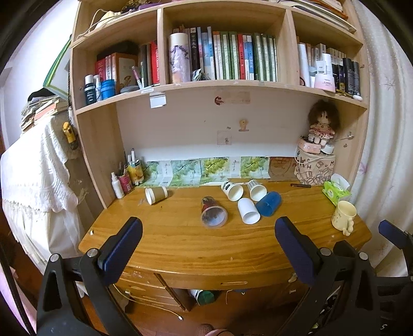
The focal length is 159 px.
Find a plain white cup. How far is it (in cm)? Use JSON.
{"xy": [248, 211], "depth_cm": 50.5}
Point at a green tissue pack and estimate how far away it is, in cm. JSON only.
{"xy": [335, 193], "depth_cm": 51.6}
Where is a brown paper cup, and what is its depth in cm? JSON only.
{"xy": [155, 194], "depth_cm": 64.0}
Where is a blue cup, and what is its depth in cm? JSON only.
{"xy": [269, 204], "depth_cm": 53.1}
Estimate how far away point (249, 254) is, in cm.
41.2
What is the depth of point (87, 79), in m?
0.413
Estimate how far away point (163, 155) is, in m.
0.815
